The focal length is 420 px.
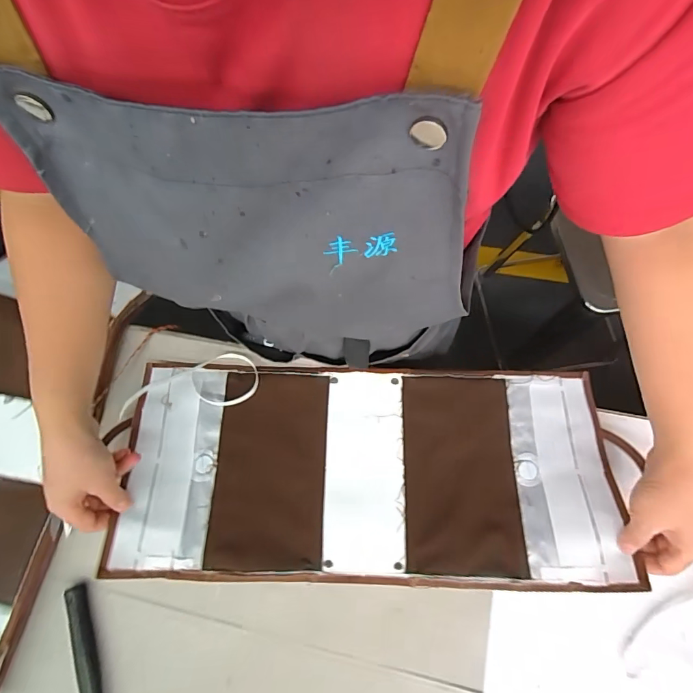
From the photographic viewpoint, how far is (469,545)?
431 mm

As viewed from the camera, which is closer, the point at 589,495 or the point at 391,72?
the point at 391,72

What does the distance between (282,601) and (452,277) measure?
41.2cm

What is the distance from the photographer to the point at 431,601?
454 millimetres

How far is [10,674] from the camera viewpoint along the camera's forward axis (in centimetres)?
43.9

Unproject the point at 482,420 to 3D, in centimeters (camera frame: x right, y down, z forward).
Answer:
(16.0, 8.7, 48.9)

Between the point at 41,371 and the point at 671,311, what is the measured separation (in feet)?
1.648

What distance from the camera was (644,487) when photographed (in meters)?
0.353

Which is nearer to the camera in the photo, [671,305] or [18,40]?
[18,40]

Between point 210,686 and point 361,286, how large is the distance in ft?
1.504

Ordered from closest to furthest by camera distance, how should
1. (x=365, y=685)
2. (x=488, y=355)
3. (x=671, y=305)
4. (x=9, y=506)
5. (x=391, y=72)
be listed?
(x=391, y=72), (x=671, y=305), (x=365, y=685), (x=9, y=506), (x=488, y=355)

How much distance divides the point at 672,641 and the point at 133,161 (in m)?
0.636

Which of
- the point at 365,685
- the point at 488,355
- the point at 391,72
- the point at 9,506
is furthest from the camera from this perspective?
the point at 488,355

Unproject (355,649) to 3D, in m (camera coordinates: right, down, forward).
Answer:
(0.010, 0.312, 0.428)

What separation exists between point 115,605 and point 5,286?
412 millimetres

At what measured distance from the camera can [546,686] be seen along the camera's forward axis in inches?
16.97

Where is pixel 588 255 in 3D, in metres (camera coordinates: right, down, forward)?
(0.469, -0.176, 0.805)

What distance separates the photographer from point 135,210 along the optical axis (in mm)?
212

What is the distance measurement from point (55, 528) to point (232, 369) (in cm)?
26.4

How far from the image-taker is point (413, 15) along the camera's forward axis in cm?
14.4

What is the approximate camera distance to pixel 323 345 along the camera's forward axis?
437 millimetres

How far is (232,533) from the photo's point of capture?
0.442 metres

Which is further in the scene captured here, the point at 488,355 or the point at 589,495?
the point at 488,355
